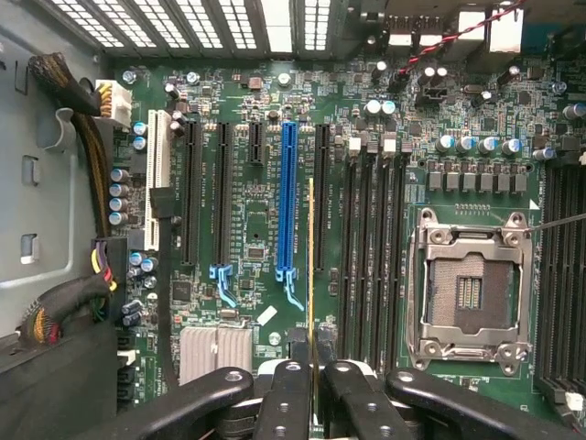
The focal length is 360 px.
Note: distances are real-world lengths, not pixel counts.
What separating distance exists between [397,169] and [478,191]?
0.173 ft

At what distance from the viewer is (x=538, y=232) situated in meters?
0.227

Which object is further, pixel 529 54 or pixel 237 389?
pixel 529 54

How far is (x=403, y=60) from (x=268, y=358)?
20.9cm

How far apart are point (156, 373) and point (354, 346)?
132 mm

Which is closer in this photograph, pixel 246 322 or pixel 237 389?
pixel 237 389

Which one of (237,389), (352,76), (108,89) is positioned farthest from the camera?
(352,76)

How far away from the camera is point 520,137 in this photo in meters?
0.225

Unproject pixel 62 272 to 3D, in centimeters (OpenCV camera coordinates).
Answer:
(-13.0, 2.7, 20.3)

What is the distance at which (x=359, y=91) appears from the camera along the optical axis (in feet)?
0.751

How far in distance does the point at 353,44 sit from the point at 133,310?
21.9cm

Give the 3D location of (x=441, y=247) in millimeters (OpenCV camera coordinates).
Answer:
(92, 14, 222)

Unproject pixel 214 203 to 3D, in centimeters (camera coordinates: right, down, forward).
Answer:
(-4.9, -1.4, 22.9)

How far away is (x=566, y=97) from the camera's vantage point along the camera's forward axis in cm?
22.4

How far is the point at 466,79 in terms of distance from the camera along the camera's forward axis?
226 mm

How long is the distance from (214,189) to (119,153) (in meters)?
0.069

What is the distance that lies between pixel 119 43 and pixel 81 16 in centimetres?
2.9

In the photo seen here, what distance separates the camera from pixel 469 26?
197 millimetres

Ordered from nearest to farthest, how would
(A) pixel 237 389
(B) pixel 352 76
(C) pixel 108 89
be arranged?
(A) pixel 237 389, (C) pixel 108 89, (B) pixel 352 76

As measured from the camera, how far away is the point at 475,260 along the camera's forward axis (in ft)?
0.736

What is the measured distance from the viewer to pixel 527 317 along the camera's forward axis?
0.739ft

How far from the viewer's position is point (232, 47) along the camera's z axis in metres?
0.217

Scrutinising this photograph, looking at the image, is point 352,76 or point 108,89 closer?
point 108,89
